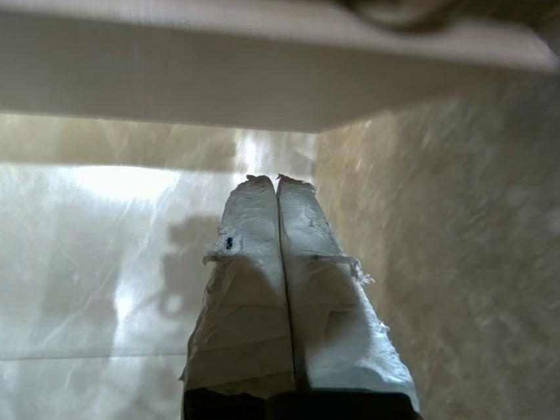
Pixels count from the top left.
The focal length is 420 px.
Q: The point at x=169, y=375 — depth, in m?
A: 0.585 metres
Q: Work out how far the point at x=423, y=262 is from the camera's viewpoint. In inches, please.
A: 14.1 inches
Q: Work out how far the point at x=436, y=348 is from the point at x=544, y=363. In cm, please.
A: 9.5 centimetres
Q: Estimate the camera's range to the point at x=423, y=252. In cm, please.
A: 35.8 centimetres
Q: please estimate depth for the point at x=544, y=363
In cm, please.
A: 25.2 centimetres
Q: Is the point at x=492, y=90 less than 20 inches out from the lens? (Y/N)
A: Y
